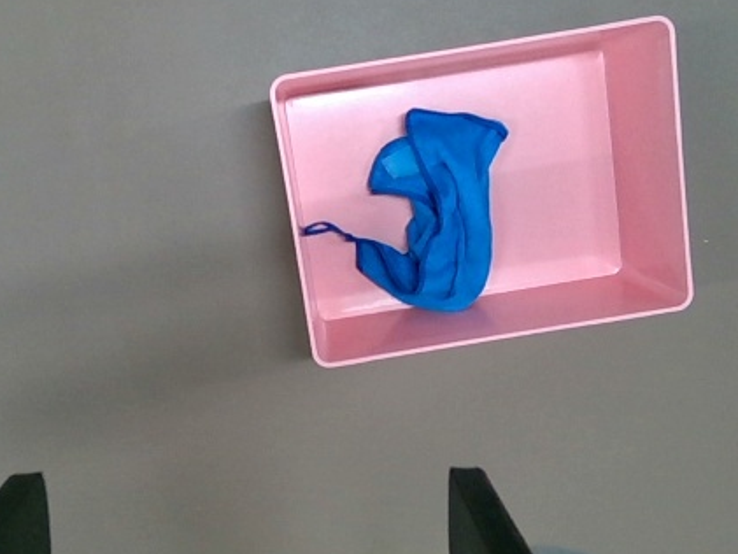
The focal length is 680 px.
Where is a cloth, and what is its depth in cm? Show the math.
Location: (439, 225)
Edges: (377, 282), (493, 120)
Apparent span = √((493 − 377)² + (282 − 120)²) = 199 px
Real span ≈ 18.5 cm
Distance = focal length × real span / apparent span = 680 × 18.5 / 199 = 63.2 cm
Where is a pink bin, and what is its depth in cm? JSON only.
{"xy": [640, 181], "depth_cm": 60.1}
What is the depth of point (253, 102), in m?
0.63
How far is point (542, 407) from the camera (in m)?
0.68
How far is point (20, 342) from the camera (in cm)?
66.3
